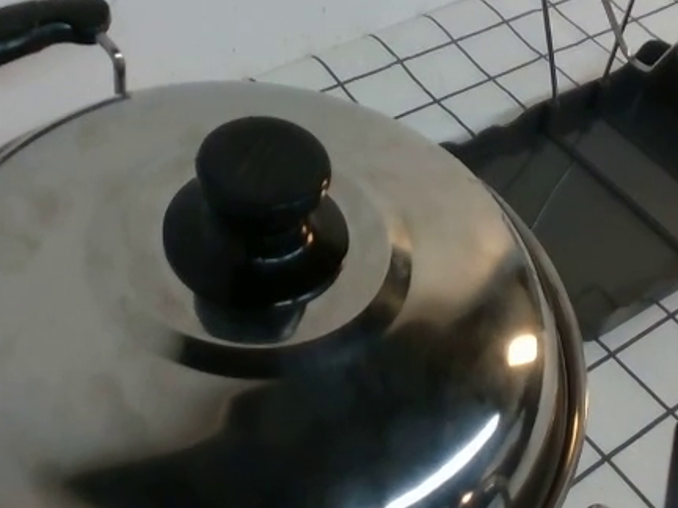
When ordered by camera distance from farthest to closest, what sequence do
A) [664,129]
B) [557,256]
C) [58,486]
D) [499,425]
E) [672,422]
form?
[664,129] → [557,256] → [672,422] → [499,425] → [58,486]

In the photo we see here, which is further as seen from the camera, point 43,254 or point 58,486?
point 43,254

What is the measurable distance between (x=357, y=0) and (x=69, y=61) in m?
0.200

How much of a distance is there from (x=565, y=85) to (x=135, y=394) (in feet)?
1.652

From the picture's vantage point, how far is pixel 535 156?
0.612 meters

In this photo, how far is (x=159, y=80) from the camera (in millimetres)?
562

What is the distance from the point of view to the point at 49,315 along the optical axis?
0.273 meters

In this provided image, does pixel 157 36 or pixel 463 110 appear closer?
pixel 157 36

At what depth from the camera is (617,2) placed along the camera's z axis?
76.5 centimetres

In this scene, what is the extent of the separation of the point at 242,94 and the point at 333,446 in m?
0.147

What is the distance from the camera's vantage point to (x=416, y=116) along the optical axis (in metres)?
0.636

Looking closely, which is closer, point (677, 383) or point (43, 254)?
point (43, 254)

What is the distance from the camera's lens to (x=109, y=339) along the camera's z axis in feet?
0.873

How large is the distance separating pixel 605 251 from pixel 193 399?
36.8cm

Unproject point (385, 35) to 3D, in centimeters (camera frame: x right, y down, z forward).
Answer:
(3.4, -15.9, 68.6)

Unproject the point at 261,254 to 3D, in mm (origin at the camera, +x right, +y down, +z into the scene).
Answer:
(-22, 0, 270)

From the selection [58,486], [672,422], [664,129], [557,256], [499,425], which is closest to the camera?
[58,486]

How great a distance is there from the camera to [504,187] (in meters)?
0.587

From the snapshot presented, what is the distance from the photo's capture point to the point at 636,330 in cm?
51.9

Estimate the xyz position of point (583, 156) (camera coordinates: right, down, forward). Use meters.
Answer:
(0.161, -0.065, 0.619)

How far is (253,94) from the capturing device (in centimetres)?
35.0

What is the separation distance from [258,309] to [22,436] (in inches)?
2.76

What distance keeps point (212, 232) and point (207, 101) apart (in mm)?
86
